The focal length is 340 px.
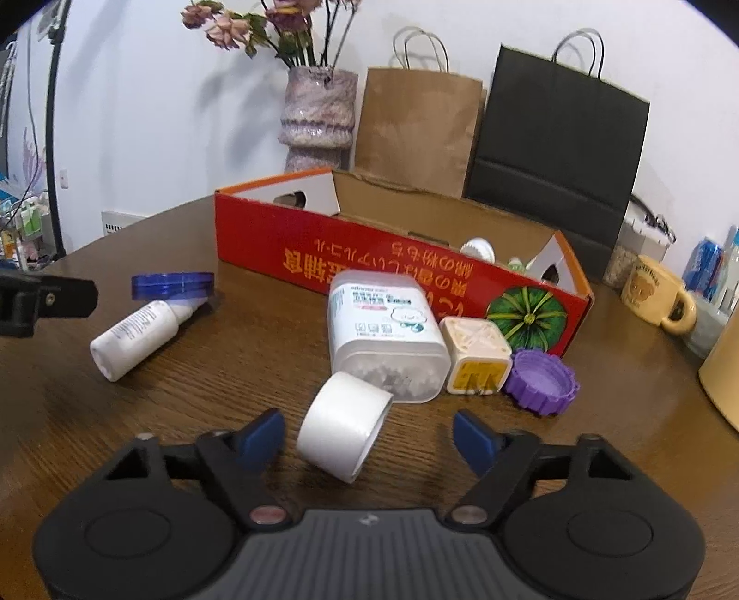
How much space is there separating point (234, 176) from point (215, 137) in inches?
4.70

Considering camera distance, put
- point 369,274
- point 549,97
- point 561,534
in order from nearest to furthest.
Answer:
point 561,534
point 369,274
point 549,97

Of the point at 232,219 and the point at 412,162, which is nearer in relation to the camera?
the point at 232,219

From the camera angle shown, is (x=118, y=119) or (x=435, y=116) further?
(x=118, y=119)

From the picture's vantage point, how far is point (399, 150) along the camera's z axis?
0.52m

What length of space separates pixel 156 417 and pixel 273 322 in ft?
0.37

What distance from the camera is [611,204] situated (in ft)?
1.31

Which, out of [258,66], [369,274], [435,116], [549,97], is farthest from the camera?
[258,66]

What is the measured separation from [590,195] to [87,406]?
24.12 inches

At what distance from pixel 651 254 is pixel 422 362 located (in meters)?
0.52

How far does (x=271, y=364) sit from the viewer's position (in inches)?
8.16

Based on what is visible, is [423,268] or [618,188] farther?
[618,188]

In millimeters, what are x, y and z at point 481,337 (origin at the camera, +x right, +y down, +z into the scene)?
(69, 3, 209)

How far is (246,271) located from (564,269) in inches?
11.82

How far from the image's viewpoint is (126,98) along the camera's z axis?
0.65m

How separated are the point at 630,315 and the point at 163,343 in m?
0.54

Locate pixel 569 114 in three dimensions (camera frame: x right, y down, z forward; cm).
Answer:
(28.9, -32.0, 36.2)

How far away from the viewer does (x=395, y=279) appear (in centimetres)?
22.7

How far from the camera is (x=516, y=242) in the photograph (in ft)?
1.32

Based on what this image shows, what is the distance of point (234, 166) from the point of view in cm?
69.2

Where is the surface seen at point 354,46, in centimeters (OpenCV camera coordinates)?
(-3.3, -54.6, 48.3)

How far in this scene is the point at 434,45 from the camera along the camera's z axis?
446mm

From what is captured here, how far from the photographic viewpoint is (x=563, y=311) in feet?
0.69
